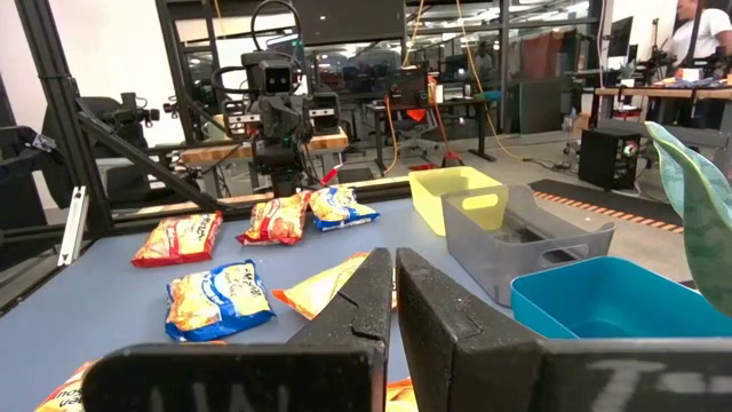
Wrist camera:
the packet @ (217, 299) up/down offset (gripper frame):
down 19.0 cm
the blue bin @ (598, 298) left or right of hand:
right
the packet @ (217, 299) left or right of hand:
left
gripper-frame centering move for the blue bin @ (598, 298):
right 22.3 cm and down 16.2 cm
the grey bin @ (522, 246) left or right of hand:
right
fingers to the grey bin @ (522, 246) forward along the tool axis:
23.8 cm
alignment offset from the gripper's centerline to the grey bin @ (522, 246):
right 14.7 cm and down 11.6 cm
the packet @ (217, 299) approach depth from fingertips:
25.4 cm
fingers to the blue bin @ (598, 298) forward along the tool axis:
21.6 cm
